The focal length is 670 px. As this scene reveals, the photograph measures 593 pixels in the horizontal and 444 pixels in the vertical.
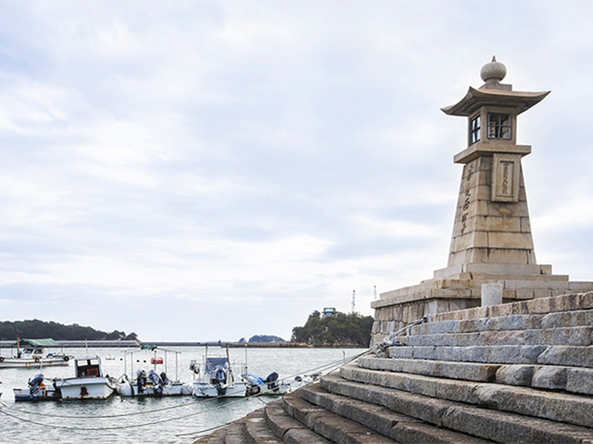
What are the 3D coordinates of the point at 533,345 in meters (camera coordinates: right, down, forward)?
(2.18, 1.13, 6.23)

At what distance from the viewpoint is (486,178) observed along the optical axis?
15472 mm

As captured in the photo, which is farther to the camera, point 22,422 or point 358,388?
point 22,422

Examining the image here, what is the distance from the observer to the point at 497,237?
594 inches

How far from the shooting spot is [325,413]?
8357mm

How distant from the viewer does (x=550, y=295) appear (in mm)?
13983

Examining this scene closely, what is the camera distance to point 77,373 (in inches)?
1615

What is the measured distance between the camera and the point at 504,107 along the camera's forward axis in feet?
52.3

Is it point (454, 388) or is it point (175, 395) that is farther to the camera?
point (175, 395)

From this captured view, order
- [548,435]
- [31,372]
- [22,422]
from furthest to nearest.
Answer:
1. [31,372]
2. [22,422]
3. [548,435]

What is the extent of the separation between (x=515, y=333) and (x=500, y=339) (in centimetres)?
25

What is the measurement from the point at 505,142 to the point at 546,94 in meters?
1.48

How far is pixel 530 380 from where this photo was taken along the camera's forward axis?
5.63 metres

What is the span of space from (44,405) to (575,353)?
121 ft

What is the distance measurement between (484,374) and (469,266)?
27.8ft

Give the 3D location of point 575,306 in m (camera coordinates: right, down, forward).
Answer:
(2.51, 0.77, 6.11)

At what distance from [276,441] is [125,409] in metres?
28.8

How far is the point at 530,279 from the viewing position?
47.7 ft

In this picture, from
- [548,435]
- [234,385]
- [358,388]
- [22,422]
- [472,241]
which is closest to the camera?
[548,435]

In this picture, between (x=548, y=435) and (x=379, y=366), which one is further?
(x=379, y=366)

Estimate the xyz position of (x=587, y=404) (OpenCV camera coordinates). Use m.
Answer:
(1.93, 1.21, 4.51)

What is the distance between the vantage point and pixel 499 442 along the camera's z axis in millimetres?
4902

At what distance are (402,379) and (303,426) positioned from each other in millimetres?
1608
